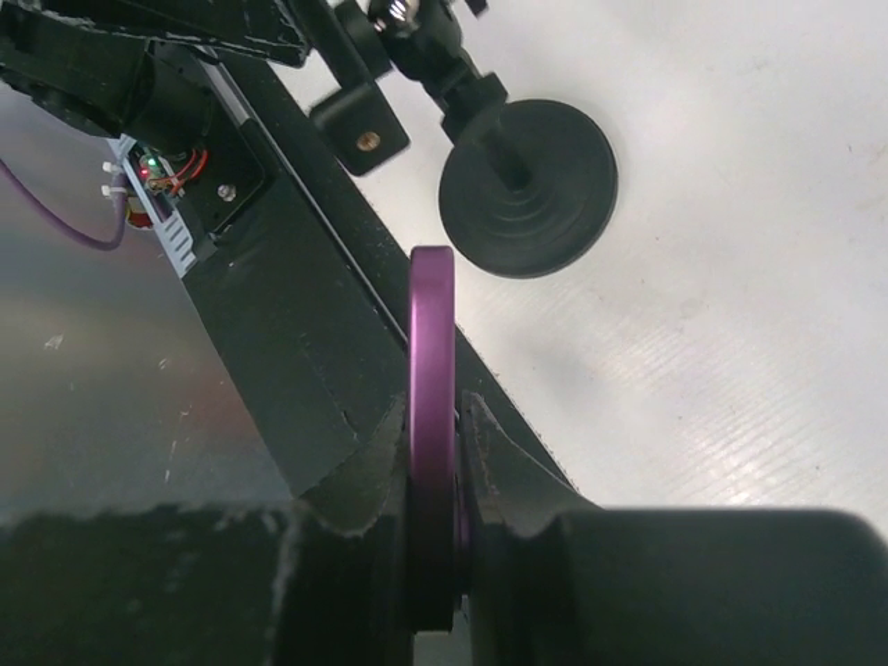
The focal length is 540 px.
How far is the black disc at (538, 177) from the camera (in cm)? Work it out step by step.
Real span ≈ 10.9 cm
Edges: (463, 253), (592, 124)
Span in pixels = √((592 - 463)² + (253 - 124)²) = 182 px
Depth = focal length × real span / span in pixels = 540 × 10.9 / 182 = 32.3 cm
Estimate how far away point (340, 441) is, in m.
0.366
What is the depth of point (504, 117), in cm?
34.2
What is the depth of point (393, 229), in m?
0.375
